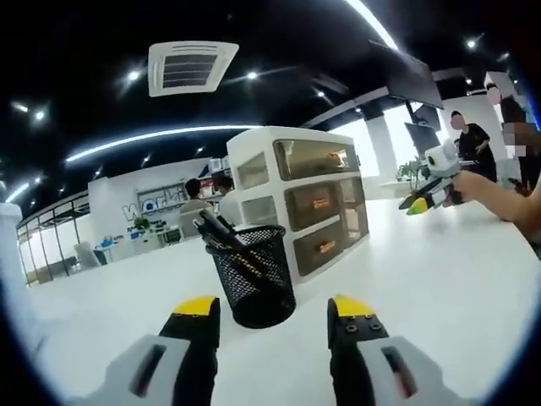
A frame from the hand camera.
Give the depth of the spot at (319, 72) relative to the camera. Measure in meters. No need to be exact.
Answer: 2.3
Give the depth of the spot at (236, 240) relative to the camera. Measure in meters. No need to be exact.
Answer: 0.2
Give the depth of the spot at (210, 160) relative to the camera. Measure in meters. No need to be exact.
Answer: 4.9
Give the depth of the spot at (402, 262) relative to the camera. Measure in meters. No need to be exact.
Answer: 0.2
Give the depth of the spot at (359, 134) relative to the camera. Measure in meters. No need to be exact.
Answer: 3.9
